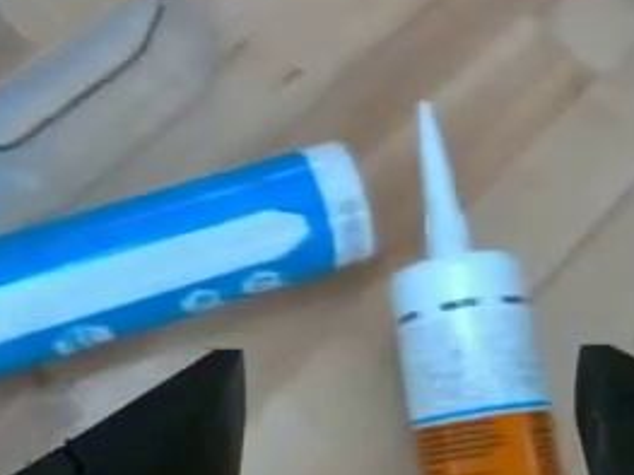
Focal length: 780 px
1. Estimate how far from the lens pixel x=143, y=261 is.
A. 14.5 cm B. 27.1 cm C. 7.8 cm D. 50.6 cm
B
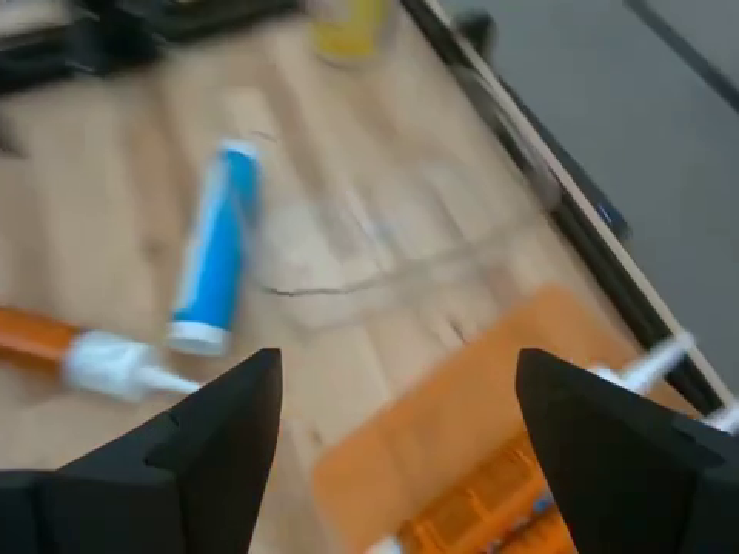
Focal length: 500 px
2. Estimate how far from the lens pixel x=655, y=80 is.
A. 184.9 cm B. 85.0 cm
A
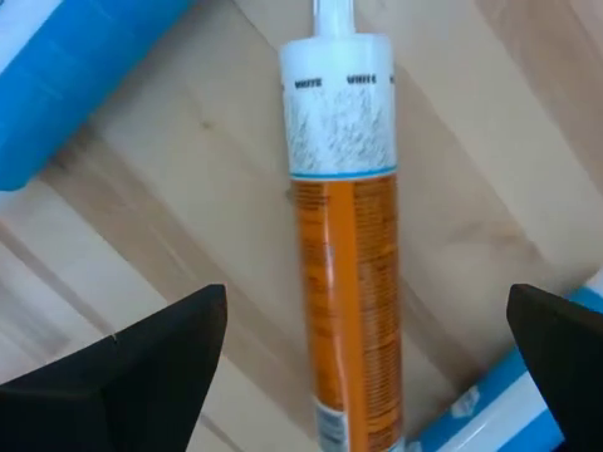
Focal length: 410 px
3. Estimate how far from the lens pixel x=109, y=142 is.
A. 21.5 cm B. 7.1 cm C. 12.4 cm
A
